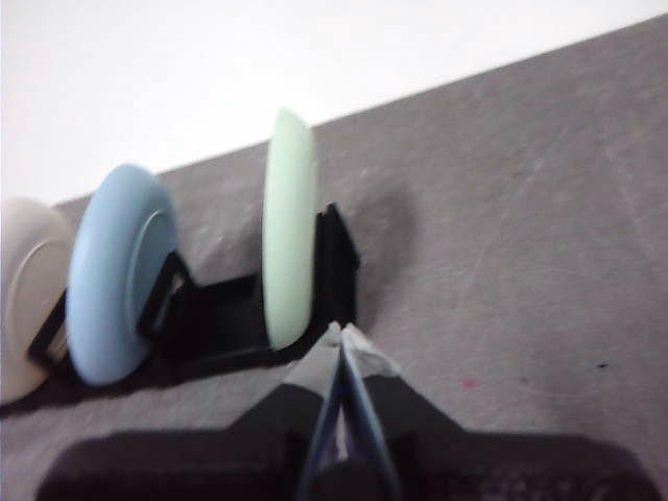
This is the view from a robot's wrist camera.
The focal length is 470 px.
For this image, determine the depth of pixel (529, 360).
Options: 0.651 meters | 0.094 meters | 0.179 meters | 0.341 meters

0.341 meters

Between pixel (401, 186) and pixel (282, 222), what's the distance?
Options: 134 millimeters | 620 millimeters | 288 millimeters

288 millimeters

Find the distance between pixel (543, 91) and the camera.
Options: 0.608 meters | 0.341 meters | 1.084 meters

0.608 meters

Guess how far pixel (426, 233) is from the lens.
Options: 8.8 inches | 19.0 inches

19.0 inches

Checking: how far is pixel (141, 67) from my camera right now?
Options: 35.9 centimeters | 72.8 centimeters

72.8 centimeters

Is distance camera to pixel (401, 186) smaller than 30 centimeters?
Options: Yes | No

No

